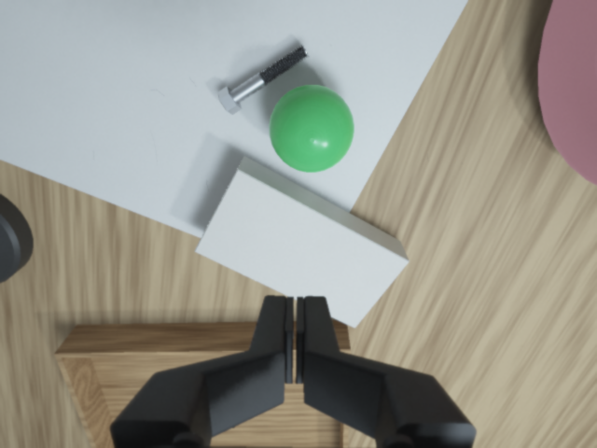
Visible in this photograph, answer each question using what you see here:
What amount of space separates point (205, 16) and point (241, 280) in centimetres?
20.8

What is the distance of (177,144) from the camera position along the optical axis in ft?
0.984

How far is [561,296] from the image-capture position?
354mm

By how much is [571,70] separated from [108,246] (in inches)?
14.64

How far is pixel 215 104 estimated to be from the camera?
0.940 ft

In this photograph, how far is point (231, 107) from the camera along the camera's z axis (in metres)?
0.272

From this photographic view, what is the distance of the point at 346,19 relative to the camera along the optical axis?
10.29 inches

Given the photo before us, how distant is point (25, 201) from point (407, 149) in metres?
0.307

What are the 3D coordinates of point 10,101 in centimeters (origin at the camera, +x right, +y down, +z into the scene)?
(-20.9, -8.9, 28.8)

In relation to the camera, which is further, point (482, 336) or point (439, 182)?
point (482, 336)

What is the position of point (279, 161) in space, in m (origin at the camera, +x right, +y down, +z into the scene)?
(-0.015, -0.048, 0.304)

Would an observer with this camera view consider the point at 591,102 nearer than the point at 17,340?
Yes

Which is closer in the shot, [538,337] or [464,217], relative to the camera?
[464,217]

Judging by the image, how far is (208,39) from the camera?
0.268 meters

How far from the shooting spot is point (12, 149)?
304 millimetres

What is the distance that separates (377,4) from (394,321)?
262mm

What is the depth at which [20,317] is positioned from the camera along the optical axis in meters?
0.376
